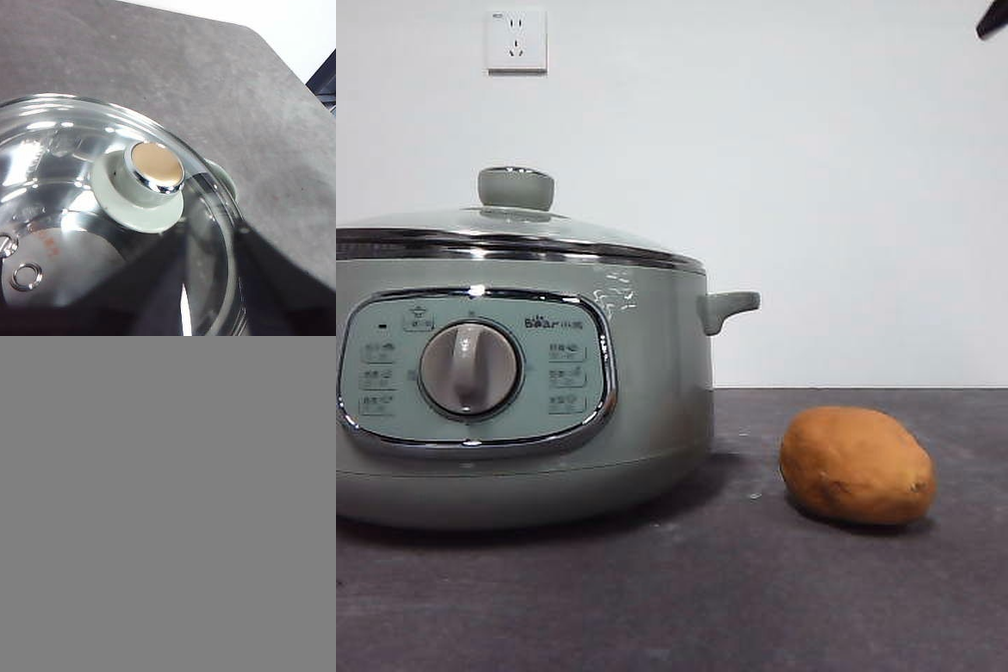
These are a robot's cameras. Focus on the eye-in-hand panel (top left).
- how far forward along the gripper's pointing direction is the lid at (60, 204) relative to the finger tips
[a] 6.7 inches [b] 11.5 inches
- [a] 6.7 inches
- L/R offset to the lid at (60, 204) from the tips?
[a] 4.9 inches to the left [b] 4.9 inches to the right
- [a] 4.9 inches to the left
